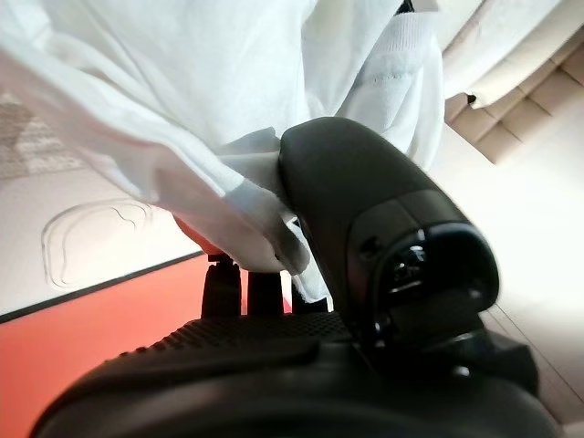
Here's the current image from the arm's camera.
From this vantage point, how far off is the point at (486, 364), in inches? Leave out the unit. 1.8
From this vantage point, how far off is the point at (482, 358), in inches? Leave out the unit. 1.8
